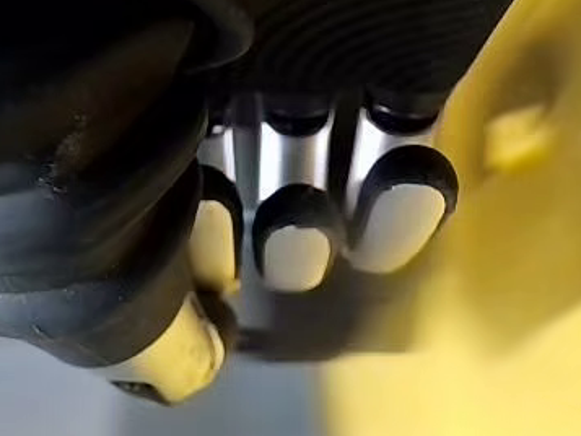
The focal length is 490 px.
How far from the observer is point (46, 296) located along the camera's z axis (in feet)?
0.230

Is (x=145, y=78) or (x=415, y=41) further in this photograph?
(x=415, y=41)

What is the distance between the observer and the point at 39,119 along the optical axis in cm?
5.0

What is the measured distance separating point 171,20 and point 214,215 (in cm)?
6.3

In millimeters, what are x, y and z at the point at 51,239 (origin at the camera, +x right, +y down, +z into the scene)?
(-31, 3, 60)

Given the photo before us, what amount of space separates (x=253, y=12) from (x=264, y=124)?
0.172 feet

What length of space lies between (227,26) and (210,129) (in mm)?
64

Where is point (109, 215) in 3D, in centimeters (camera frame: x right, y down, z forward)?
(-2.4, 0.0, 6.3)

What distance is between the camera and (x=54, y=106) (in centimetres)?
5.0

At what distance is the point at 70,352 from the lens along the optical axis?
82mm

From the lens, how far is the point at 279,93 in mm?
105

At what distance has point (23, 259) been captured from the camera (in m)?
0.061

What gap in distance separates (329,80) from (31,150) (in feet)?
0.208

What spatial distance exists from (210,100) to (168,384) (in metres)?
0.064

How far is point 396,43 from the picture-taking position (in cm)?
9.5

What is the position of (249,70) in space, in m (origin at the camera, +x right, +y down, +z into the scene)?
(-0.008, -0.027, 0.096)

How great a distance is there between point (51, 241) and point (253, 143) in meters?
0.074

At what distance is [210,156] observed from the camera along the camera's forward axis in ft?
0.426

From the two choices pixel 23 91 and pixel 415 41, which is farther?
pixel 415 41

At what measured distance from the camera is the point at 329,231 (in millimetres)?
129
